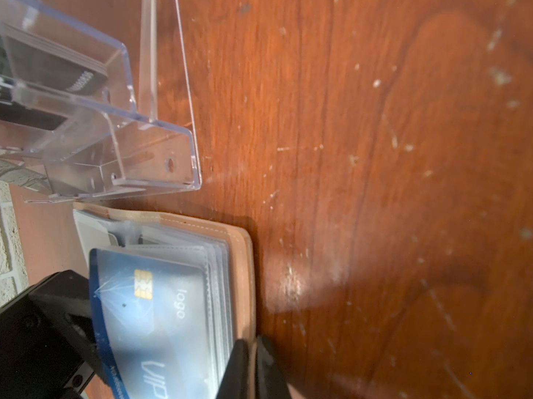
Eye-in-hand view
TCP to the card holder at [245, 270] along tool axis: 0.009 m
the card holder at [245, 270] lateral displacement: Left by 0.001 m
